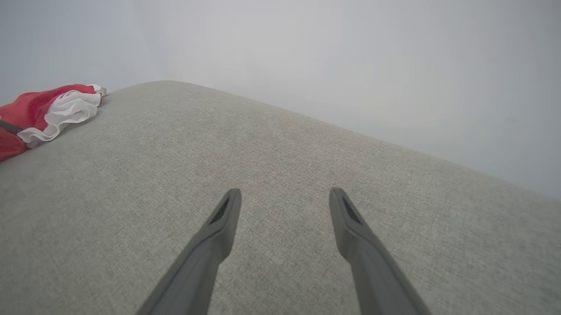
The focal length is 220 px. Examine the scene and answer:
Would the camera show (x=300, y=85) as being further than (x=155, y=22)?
No

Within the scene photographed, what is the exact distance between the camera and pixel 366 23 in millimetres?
297

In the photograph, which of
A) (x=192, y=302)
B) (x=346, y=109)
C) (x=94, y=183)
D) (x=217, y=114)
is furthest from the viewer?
(x=346, y=109)

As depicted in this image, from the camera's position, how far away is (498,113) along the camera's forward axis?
25.9cm

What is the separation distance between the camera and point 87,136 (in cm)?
25.7

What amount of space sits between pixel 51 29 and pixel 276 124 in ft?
2.522

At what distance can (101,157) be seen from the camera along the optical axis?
0.723 ft

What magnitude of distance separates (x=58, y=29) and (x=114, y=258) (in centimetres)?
80.0

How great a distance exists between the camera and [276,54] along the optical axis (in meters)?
0.411

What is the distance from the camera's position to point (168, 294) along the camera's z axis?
0.199ft

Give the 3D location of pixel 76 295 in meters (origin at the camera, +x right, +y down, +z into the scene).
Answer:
(-0.121, 0.082, 0.123)

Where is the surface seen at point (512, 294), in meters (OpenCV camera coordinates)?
(0.134, 0.080, 0.118)

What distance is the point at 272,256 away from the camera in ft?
0.447

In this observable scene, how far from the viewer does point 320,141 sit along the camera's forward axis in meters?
0.241

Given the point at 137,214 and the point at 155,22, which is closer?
the point at 137,214

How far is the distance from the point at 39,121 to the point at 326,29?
0.426m

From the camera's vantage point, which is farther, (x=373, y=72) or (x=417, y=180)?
(x=373, y=72)

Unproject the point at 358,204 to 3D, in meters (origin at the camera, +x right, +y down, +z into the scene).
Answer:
(0.061, 0.037, 0.169)

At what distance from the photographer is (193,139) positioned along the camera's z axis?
0.240m

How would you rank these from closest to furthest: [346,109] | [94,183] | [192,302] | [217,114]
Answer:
[192,302] < [94,183] < [217,114] < [346,109]

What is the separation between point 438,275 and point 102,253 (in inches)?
8.42

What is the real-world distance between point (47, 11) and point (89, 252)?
0.788m

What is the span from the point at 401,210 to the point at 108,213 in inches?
8.91
